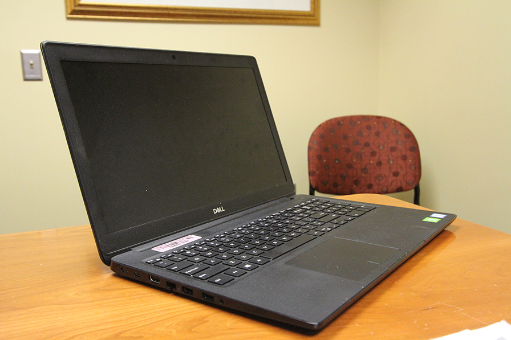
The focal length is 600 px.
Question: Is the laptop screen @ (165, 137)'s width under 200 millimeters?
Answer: no

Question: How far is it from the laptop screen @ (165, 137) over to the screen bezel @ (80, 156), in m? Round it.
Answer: Just about 0.12 meters.

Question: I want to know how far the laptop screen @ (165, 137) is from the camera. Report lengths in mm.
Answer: That's 755 millimeters.

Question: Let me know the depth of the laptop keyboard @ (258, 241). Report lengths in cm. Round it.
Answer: Looks like 68 centimeters.

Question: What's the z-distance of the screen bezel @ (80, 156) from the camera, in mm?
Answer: The screen bezel @ (80, 156) sits about 662 millimeters away.

